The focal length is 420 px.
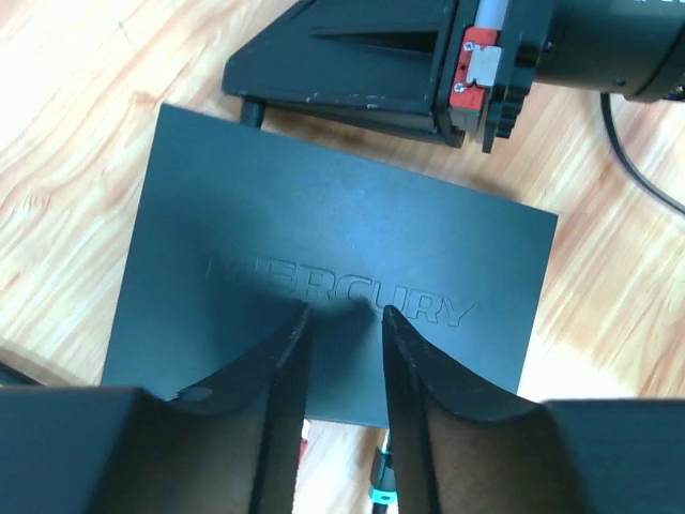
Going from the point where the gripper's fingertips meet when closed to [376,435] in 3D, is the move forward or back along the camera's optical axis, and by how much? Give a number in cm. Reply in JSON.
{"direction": "forward", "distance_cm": 3.9}

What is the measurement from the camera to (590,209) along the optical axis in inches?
8.17

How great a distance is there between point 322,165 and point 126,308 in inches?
3.23

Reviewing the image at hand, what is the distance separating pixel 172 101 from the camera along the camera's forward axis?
0.529 feet

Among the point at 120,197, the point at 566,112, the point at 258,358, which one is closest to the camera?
the point at 258,358

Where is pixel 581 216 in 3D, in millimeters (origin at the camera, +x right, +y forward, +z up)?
(116, 207, 22)

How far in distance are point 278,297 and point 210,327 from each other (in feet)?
0.084

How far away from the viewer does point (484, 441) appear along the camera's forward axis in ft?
0.147

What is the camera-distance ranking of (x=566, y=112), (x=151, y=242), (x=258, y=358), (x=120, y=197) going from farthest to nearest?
(x=566, y=112) → (x=120, y=197) → (x=151, y=242) → (x=258, y=358)

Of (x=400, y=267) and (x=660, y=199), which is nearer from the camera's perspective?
(x=400, y=267)

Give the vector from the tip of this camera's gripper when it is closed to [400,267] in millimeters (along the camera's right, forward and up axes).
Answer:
(20, 8, 18)

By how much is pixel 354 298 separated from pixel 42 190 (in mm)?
122

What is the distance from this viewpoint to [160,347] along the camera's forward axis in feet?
0.463

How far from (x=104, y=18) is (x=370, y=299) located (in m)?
0.144

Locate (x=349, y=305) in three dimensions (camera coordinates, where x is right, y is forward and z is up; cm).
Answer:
(0.0, 15.4, -1.7)

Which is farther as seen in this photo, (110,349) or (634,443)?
(110,349)

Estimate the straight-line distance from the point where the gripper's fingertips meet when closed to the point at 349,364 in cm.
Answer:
2.0

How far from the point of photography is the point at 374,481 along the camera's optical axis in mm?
176

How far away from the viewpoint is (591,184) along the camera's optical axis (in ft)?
0.679

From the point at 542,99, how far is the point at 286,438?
19.2 centimetres

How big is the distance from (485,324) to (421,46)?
104 millimetres

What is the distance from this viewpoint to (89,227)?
0.157m

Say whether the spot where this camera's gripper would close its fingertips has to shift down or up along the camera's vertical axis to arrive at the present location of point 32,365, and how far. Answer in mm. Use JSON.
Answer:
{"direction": "down", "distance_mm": 19}

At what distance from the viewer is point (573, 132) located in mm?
203

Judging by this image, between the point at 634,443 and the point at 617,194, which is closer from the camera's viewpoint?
the point at 634,443

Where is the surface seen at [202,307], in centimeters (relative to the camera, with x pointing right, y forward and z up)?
(-5.0, 14.3, -1.6)

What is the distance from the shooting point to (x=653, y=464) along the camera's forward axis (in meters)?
0.030
